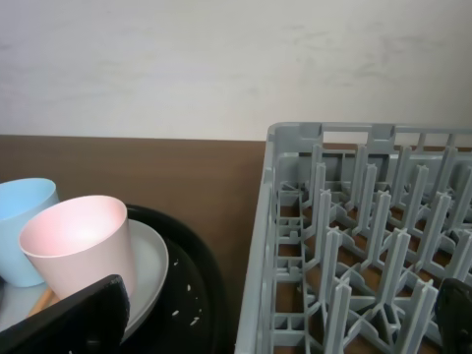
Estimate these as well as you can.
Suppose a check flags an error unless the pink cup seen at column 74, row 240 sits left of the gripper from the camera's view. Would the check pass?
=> yes
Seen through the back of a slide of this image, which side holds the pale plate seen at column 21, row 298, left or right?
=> right
